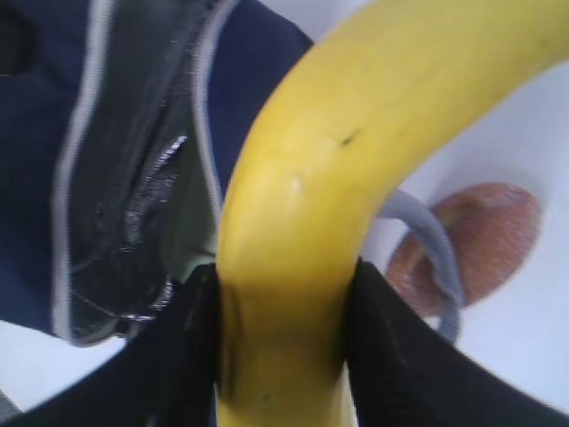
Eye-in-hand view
Input: What is the depth value of the spot at pixel [297, 319] in centimetres? No need to be exact. Leave out the unit.
Output: 10
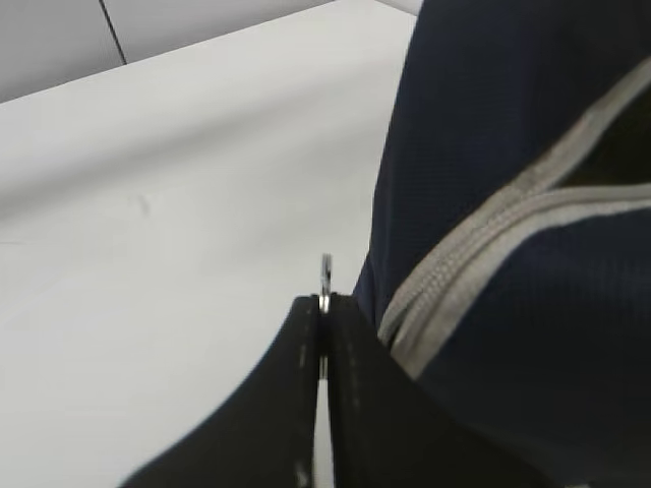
Input: What is the depth value of the spot at pixel [56, 347] in centimetres? No need to be exact. Leave out the unit.
Output: 33
